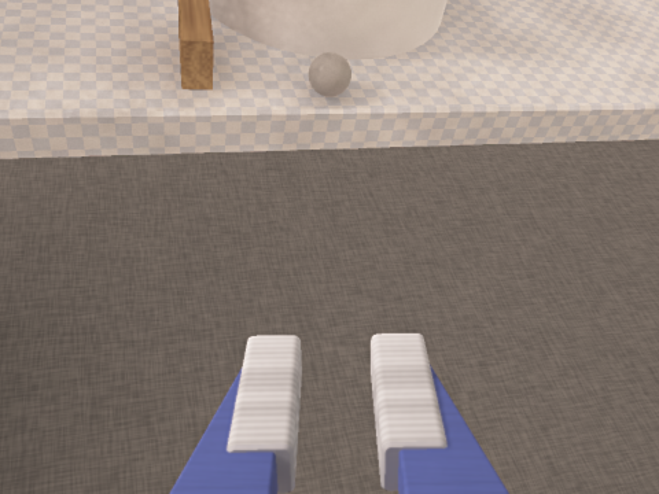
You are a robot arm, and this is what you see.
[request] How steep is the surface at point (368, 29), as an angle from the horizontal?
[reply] Approximately 90°.
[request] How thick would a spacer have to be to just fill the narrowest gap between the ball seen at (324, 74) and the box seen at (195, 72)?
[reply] Approximately 2.1 inches.
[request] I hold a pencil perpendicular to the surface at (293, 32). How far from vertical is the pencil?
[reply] Approximately 90°.
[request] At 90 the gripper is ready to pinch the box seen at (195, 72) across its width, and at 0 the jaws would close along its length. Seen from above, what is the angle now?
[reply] Approximately 80°.
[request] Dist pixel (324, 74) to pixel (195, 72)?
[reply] Approximately 2.8 inches.
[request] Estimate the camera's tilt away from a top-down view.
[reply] Approximately 44°.
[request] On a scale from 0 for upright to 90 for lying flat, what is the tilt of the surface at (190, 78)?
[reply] Approximately 0°.
